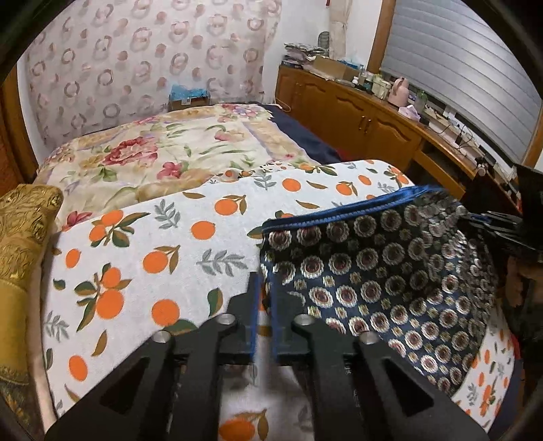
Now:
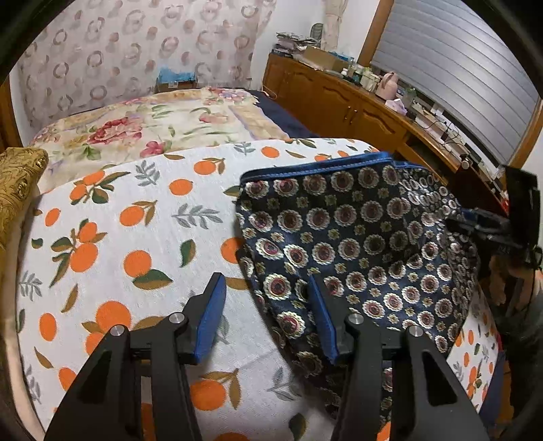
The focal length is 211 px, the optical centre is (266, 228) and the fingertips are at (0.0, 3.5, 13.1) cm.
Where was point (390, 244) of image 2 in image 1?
[410, 284]
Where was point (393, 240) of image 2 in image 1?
[413, 280]
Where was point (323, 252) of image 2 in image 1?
[346, 295]
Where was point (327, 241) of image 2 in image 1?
[349, 285]
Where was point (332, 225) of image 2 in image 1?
[354, 269]
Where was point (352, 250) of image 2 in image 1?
[373, 293]
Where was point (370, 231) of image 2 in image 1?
[391, 273]
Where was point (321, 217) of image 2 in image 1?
[343, 262]
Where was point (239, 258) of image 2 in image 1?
[266, 306]
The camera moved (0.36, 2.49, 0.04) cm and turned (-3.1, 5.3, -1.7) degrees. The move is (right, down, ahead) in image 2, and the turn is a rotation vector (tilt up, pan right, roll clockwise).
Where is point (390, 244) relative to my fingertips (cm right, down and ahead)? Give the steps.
Same point in image 1: (410, 284)
Lens distortion: too large to triangulate
Depth ≈ 13.8 cm
Right of the camera ≈ 9.3 cm
Down from the camera ≈ 1.2 cm
Offset = (right, down, depth) - fingertips = (9.3, 1.2, 13.8) - (0.0, 3.5, 13.1) = (9.3, -2.3, 0.7) cm
If I closed now, would that point be between the fingertips? no
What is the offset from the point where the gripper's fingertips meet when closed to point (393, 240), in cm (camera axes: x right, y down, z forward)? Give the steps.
Same point in image 1: (413, 280)
Lens distortion: too large to triangulate
Depth ≈ 13.7 cm
Right of the camera ≈ 9.5 cm
Down from the camera ≈ 0.9 cm
Offset = (right, down, depth) - fingertips = (9.5, 0.9, 13.7) - (0.0, 3.5, 13.1) = (9.5, -2.6, 0.6) cm
If I closed now, would that point be between the fingertips? no
